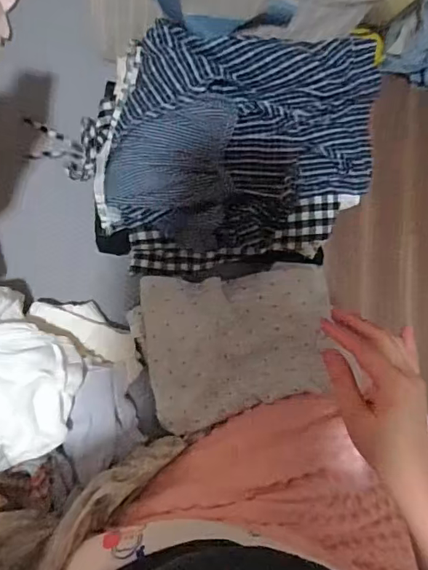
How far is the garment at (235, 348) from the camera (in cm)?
56.0
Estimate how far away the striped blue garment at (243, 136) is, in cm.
50.8
